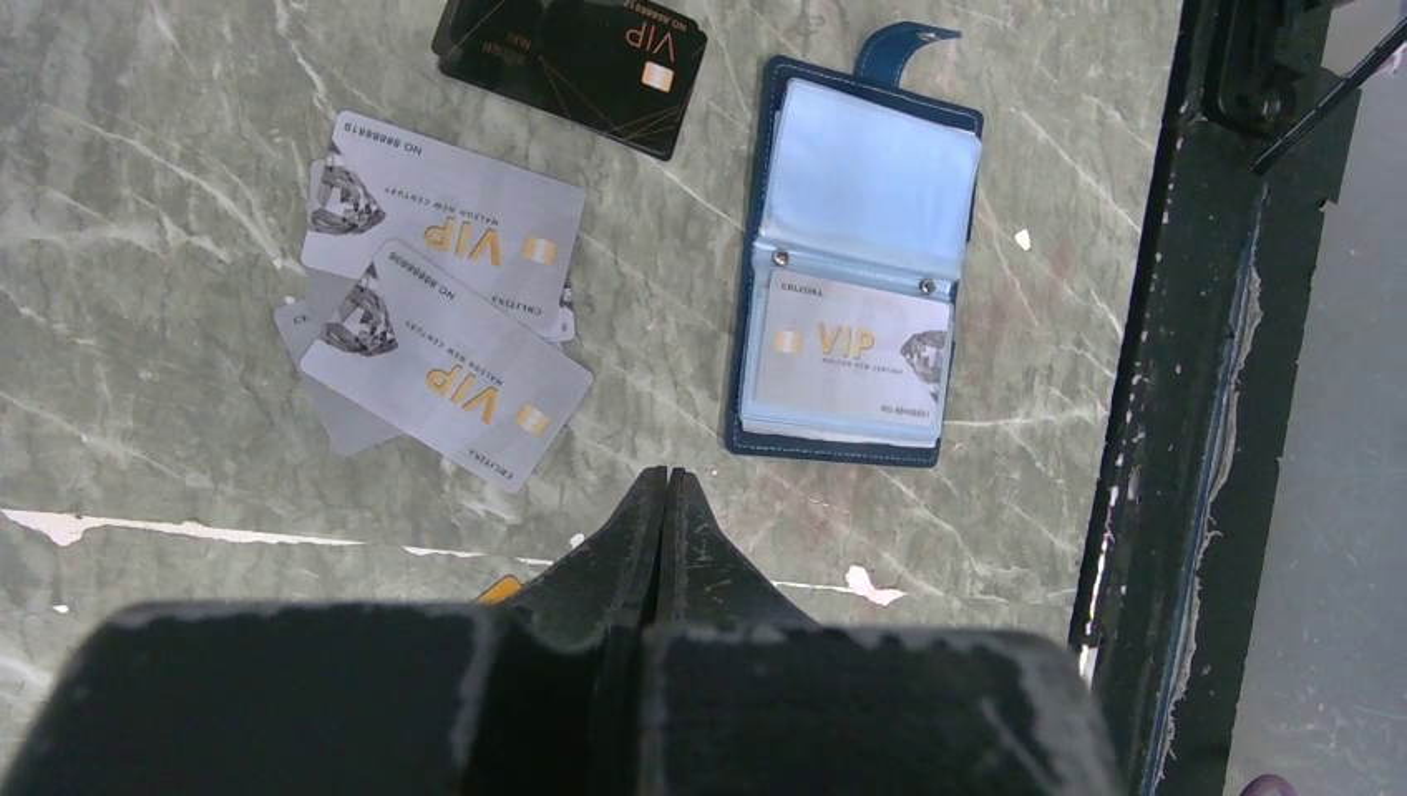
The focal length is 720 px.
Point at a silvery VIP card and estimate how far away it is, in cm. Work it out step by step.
Location: (447, 368)
Endpoints: (343, 300), (549, 440)
Size in pixels = √((549 - 343)² + (440 - 300)²) = 249 px
Real size ≈ 8.5 cm
Distance = focal length × real size / size in pixels = 720 × 8.5 / 249 = 24.6 cm
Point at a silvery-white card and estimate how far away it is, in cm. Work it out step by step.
Location: (851, 364)
Endpoints: (845, 422), (864, 287)
Size in pixels = √((864 - 845)² + (422 - 287)²) = 136 px
Real size ≈ 5.6 cm
Distance = focal length × real size / size in pixels = 720 × 5.6 / 136 = 29.6 cm
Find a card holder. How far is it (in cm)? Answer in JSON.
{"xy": [866, 156], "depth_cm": 29.1}
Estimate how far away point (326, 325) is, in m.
0.240
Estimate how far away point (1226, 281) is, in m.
0.379
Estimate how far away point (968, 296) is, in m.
0.327
